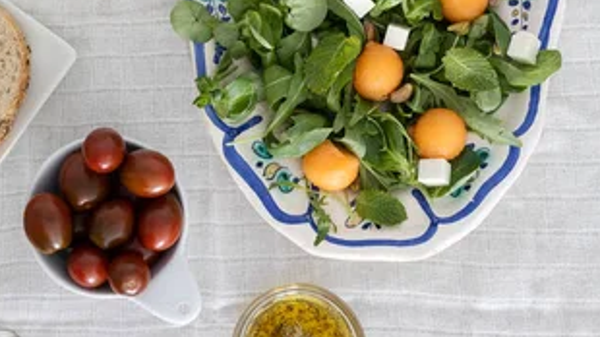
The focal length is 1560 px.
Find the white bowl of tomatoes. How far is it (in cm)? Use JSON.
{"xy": [115, 225], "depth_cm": 96.3}
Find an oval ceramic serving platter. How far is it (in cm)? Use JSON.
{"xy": [517, 14], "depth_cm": 102.0}
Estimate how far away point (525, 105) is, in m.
1.00
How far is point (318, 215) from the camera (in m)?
0.99
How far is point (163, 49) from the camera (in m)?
1.06
